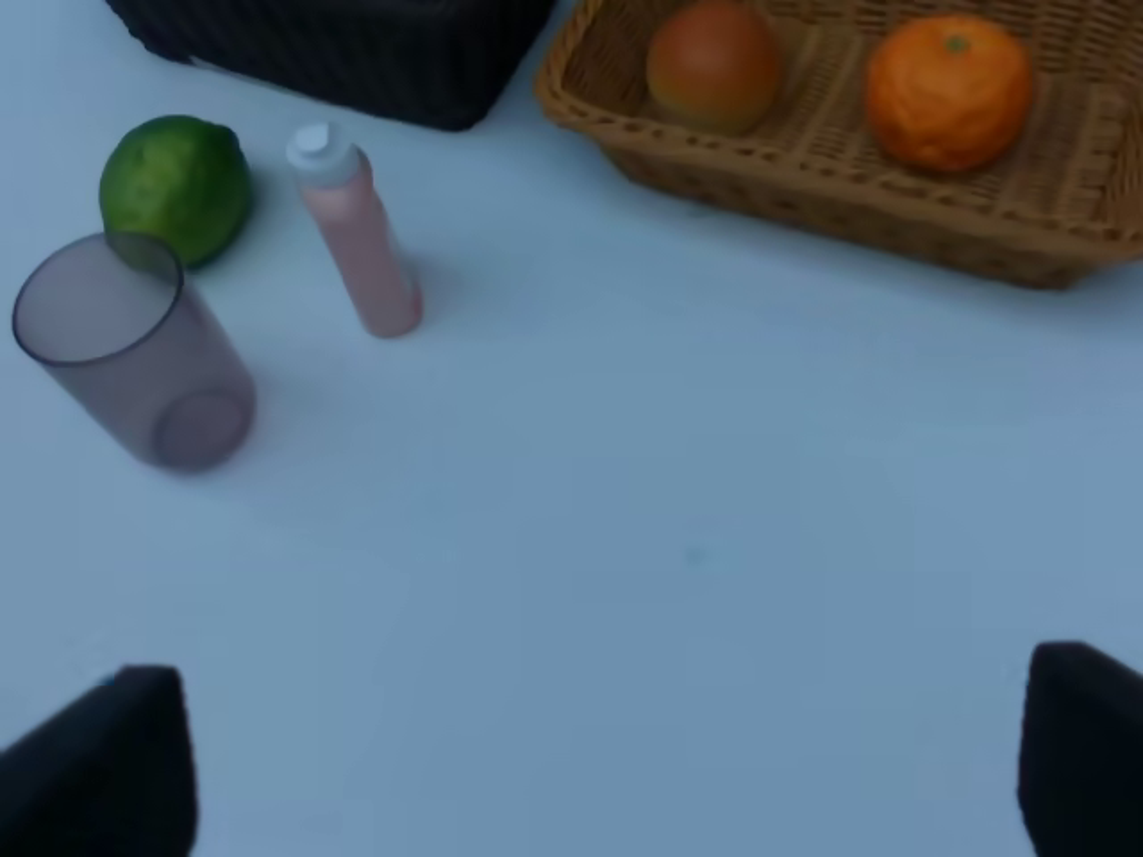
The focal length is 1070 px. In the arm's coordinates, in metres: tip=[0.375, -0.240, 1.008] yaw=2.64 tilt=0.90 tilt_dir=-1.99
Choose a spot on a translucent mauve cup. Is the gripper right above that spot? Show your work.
Translucent mauve cup: at (109, 313)
Where the gripper would land: below the picture
Error right in the picture: about -0.226 m
Error up in the picture: about 0.242 m
Picture right, in the arm's axes = (cos(yaw), sin(yaw)) = (cos(2.64), sin(2.64)) = (-0.877, 0.481)
Picture up, in the arm's axes = (-sin(yaw), cos(yaw)) = (-0.481, -0.877)
Move = error right * picture right + error up * picture up = -0.226 * (-0.877, 0.481) + 0.242 * (-0.481, -0.877) = (0.082, -0.321) m
New position = tip + move = (0.375, -0.240) + (0.082, -0.321) = (0.457, -0.561) m
Distance to move = sqrt(0.082^2 + (-0.321)^2) = 0.331 m
Lined up (within 0.02 m)? 0.331 >= 0.02, so no
